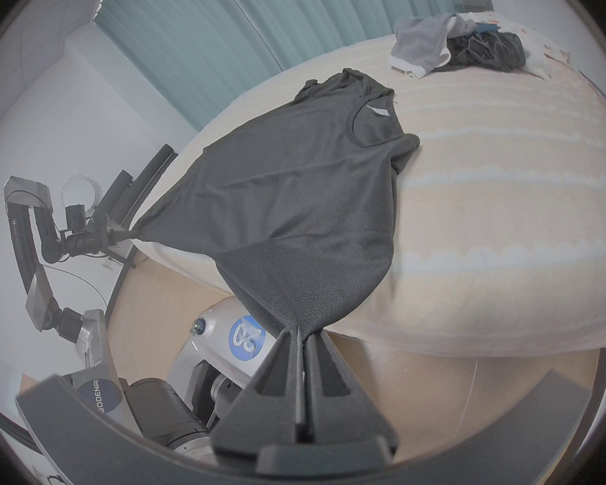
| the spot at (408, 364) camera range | 36.9 cm. |
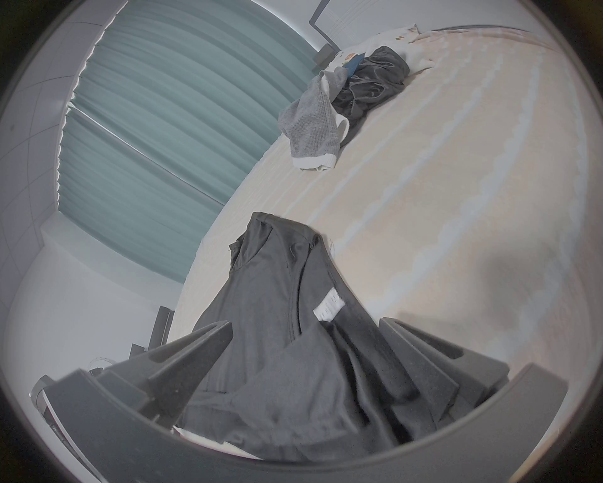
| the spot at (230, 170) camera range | 141.2 cm. |
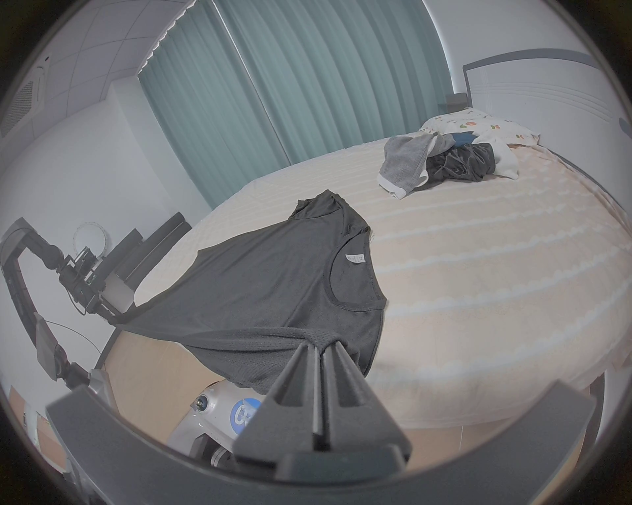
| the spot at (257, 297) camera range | 30.8 cm. |
